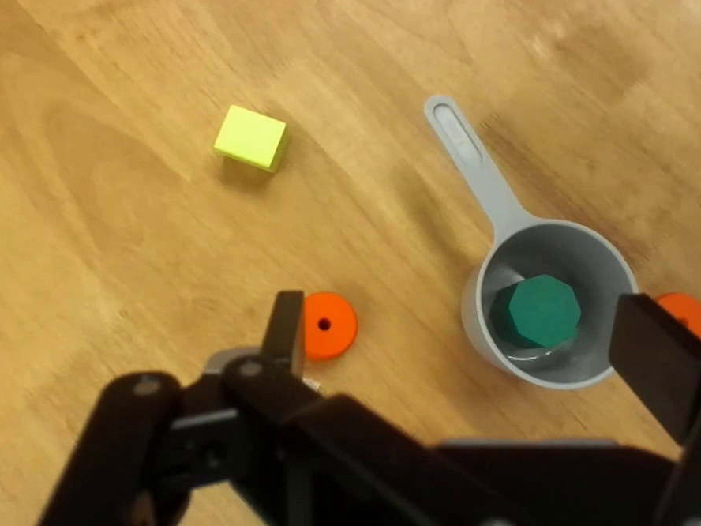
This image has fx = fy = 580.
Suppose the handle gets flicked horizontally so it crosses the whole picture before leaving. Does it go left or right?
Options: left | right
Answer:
left
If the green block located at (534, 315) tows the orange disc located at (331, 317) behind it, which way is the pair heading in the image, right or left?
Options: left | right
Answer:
right
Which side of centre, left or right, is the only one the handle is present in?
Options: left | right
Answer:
right
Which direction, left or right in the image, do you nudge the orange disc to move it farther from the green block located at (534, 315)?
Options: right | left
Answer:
left
